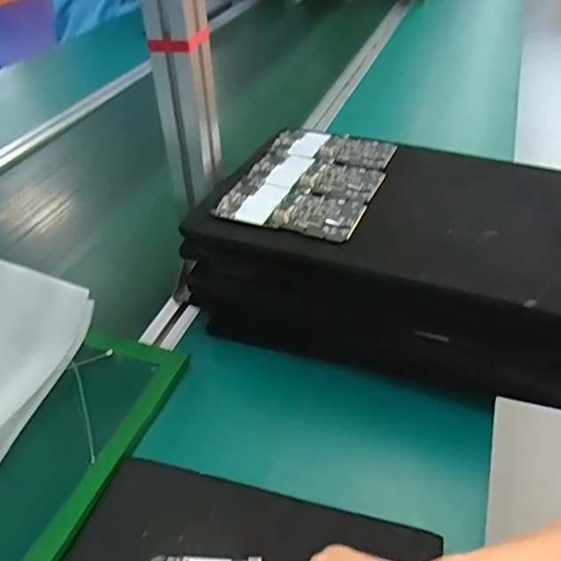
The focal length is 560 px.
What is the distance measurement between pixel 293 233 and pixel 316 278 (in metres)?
0.043

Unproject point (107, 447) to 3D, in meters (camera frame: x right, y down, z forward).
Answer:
(-0.136, 0.132, 0.442)

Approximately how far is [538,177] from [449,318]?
25.3 centimetres

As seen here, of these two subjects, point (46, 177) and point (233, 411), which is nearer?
point (233, 411)

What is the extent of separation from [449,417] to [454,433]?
0.016 m

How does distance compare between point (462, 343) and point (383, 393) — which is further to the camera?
point (383, 393)

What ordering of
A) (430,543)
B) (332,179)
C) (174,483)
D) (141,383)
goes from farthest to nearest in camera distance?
1. (332,179)
2. (141,383)
3. (174,483)
4. (430,543)

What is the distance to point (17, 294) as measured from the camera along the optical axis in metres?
0.449

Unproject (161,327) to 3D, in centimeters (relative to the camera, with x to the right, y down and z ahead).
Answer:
(-12.9, 5.1, 60.5)

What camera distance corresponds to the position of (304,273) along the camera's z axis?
1.575 ft

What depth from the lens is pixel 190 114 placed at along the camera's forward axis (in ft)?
1.589

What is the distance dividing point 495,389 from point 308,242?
0.668 feet

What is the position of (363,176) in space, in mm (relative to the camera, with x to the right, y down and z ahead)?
(83, -104, 559)

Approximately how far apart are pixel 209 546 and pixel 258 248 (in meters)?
0.233

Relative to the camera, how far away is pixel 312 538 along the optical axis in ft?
1.301

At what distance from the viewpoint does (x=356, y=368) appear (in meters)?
0.528

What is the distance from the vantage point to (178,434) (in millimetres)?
571

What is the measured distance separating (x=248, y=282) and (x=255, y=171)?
0.120 metres

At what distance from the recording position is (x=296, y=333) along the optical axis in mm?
528

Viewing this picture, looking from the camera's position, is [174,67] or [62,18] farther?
[62,18]

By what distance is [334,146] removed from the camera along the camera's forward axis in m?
0.595

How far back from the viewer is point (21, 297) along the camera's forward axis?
44.7cm

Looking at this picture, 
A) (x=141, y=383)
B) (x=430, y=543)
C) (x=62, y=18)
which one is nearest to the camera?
(x=430, y=543)
